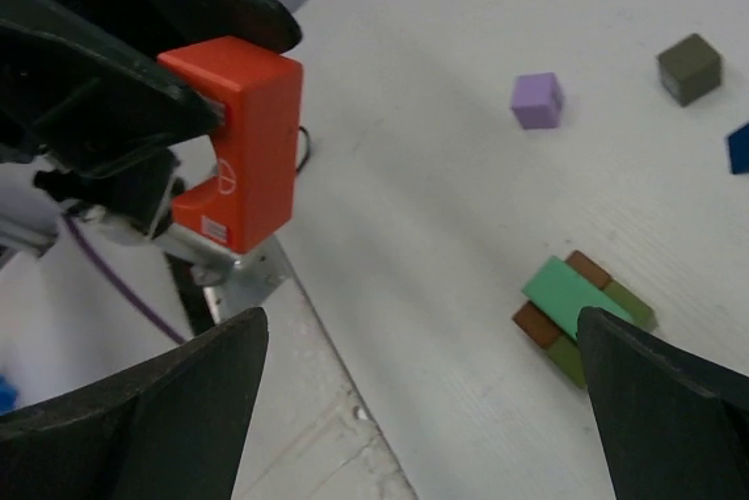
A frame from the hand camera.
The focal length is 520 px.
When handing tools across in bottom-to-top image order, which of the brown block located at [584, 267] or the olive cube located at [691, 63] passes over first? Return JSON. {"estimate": "the brown block"}
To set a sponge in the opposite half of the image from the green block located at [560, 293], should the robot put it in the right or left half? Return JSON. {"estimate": "left"}
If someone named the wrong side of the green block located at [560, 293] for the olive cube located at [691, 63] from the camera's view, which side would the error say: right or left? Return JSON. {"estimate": "left"}
